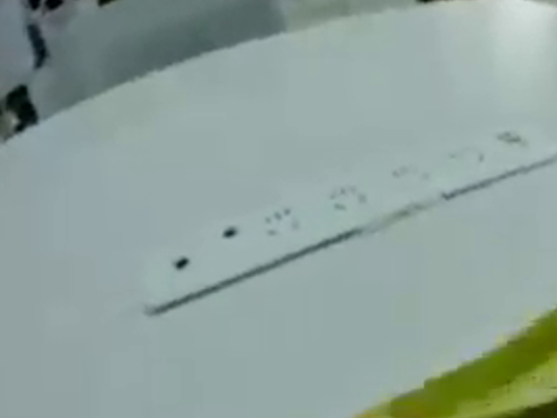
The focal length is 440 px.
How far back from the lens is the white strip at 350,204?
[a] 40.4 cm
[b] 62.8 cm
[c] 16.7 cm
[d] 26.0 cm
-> [d] 26.0 cm
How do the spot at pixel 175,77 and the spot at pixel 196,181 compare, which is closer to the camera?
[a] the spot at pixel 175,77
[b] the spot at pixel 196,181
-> [b] the spot at pixel 196,181
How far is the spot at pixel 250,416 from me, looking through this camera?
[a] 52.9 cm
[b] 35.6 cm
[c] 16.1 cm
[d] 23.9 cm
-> [c] 16.1 cm
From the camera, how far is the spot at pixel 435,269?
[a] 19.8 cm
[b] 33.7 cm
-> [a] 19.8 cm
